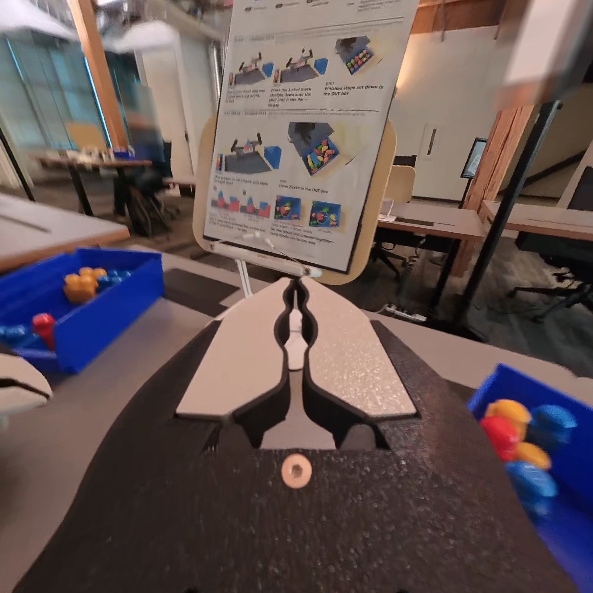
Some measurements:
Quick one: depth of the point at [427, 15]? [metres] Round it.
4.6
If you stretched a string from the point at [427, 15] straight to the point at [60, 76], how long would it be? [metres] Round it.
7.1
Give the 3D distance separating the point at [534, 304] and the point at [415, 228]. [metres] Round it.
1.5
Length of the straight line joining the point at [587, 184] and the point at [35, 84]? [metres] Round it.
8.2
